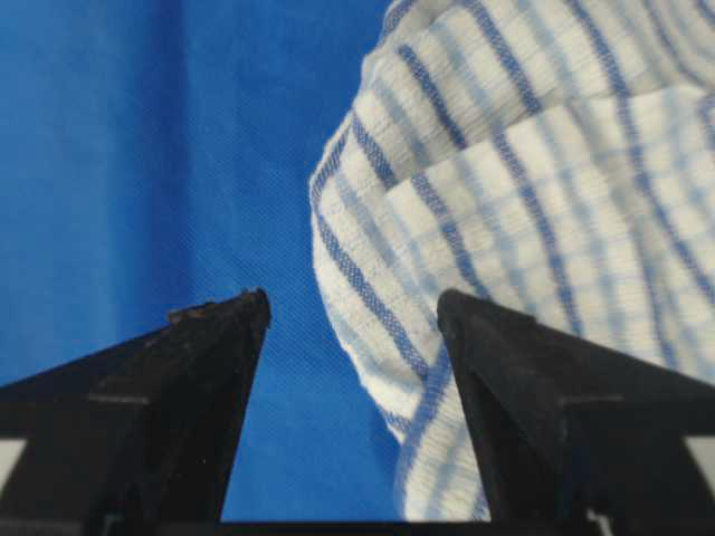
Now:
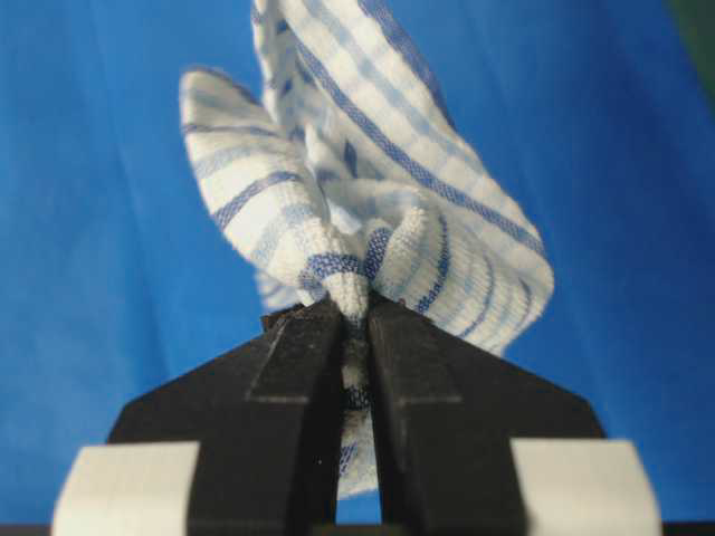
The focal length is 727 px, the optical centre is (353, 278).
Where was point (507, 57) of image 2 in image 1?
out of view
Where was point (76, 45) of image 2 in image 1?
out of view
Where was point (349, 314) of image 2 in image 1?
moved
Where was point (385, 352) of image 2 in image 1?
on the gripper
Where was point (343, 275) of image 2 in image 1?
moved
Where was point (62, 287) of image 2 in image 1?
out of view
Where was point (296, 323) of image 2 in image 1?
on the gripper
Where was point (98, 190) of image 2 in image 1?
out of view
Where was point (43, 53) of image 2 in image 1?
out of view
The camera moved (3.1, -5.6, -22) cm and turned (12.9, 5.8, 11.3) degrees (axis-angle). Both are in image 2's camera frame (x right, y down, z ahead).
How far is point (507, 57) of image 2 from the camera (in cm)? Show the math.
Same point in image 1: out of view, so can't triangulate
Depth ≈ 54.4 cm
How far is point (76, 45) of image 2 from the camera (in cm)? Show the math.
Same point in image 1: out of view, so can't triangulate
Depth ≈ 53.4 cm
